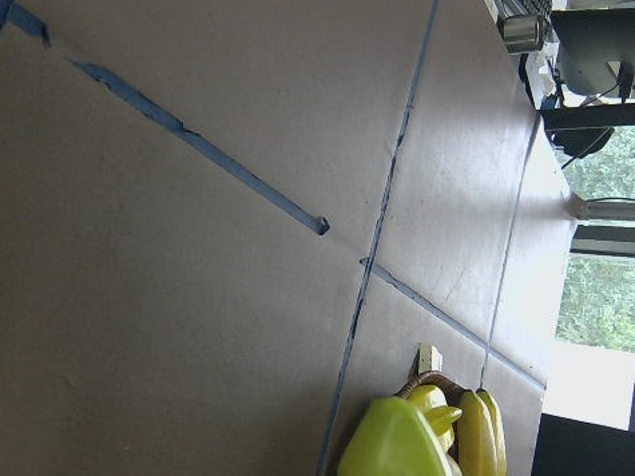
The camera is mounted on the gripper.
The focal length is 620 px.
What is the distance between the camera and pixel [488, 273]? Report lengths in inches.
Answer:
36 inches.
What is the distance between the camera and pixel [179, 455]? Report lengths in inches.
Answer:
16 inches.
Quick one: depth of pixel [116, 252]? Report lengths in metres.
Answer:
0.36 metres.
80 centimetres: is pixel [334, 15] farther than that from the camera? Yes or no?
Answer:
No.
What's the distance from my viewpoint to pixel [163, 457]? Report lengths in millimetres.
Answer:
399 millimetres.
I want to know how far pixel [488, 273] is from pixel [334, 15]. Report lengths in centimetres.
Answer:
50 centimetres.
